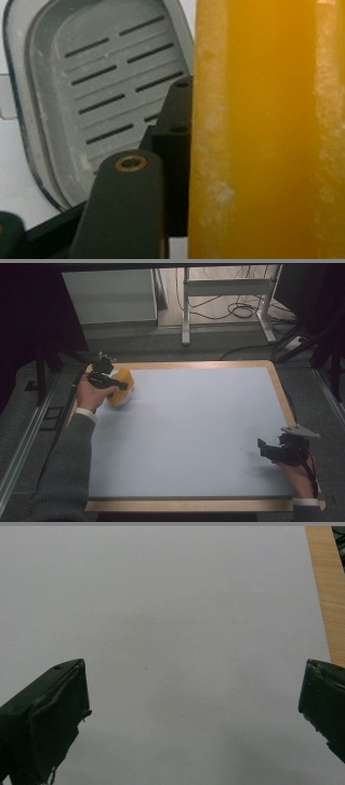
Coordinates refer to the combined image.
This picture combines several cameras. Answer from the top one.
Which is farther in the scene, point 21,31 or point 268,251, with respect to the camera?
point 21,31

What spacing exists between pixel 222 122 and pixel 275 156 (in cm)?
1.3

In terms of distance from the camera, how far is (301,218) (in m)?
0.067

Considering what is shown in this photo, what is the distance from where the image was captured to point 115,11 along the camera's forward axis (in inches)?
7.93

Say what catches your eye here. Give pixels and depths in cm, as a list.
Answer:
- orange soap bar (277,124): 7.1 cm
- grey soap dish (88,81): 19.8 cm

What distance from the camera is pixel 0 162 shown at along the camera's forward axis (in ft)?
0.716

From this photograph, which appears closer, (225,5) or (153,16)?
(225,5)

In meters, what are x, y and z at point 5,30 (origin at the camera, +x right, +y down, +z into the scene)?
(-0.069, -0.042, 0.169)

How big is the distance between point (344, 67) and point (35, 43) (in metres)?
0.167

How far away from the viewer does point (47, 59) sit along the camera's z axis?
8.03 inches

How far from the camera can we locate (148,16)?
195 mm

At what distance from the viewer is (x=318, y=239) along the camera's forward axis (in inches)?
2.61

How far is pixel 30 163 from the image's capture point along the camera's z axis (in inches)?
6.03

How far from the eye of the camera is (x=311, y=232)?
0.067 metres

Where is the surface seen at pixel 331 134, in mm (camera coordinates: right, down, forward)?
(31, 1, 70)

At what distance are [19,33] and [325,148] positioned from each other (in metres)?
0.165

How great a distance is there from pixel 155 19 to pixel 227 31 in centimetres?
12.4

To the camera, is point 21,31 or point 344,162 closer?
point 344,162
